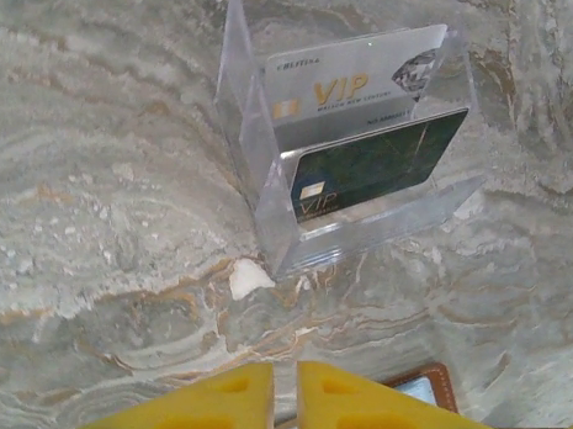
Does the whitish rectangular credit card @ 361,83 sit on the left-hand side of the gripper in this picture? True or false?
False.
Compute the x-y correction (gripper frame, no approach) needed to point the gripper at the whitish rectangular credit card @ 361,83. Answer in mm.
Right by 33 millimeters and up by 30 millimeters.
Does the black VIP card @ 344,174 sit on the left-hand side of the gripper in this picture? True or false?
False.
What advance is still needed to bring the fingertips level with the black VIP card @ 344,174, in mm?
130 millimeters.
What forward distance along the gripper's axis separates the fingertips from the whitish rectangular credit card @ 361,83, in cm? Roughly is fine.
14 centimeters.
